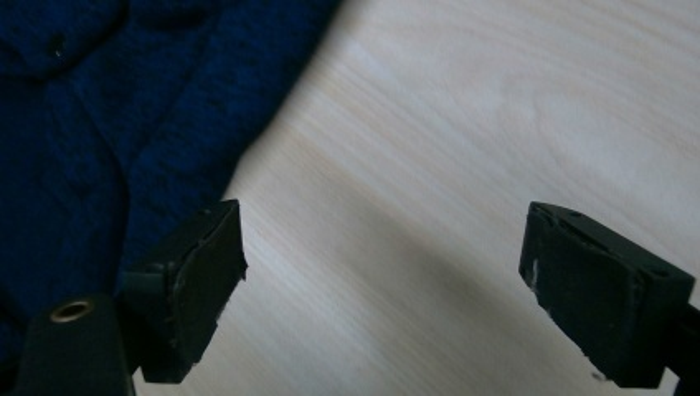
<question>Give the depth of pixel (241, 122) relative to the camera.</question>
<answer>163mm.</answer>
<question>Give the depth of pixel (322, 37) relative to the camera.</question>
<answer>166mm.</answer>
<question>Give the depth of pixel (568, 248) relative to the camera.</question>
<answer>76mm.</answer>
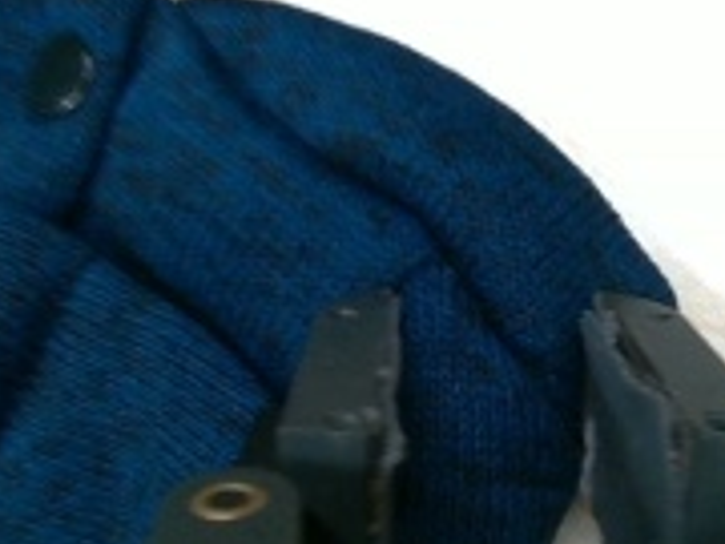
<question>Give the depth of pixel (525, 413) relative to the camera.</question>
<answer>89mm.</answer>
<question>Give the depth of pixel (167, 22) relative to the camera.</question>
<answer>111mm.</answer>
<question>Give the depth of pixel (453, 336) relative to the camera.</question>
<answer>91mm.</answer>
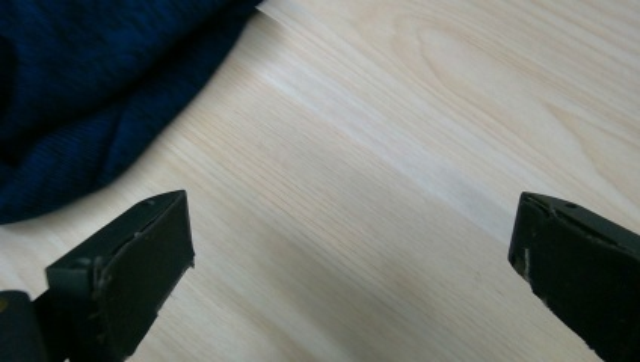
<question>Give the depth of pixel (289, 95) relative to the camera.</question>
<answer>157mm.</answer>
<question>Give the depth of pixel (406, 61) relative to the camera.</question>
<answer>162mm.</answer>
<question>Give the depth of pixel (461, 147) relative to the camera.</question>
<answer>150mm.</answer>
